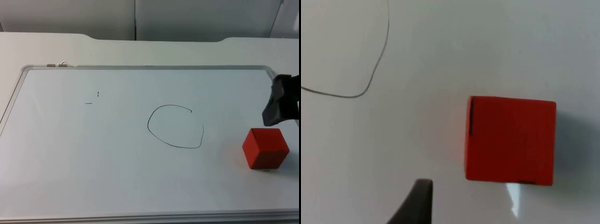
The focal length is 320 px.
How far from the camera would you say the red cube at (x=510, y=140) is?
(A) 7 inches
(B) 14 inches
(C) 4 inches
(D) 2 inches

(A) 7 inches

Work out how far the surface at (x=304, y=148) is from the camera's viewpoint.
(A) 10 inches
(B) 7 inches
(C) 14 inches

(A) 10 inches

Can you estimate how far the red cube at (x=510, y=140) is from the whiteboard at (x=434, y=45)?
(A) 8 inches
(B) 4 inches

(B) 4 inches

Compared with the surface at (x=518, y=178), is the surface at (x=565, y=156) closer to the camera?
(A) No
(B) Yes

(A) No

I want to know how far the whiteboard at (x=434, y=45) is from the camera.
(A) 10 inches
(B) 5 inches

(A) 10 inches

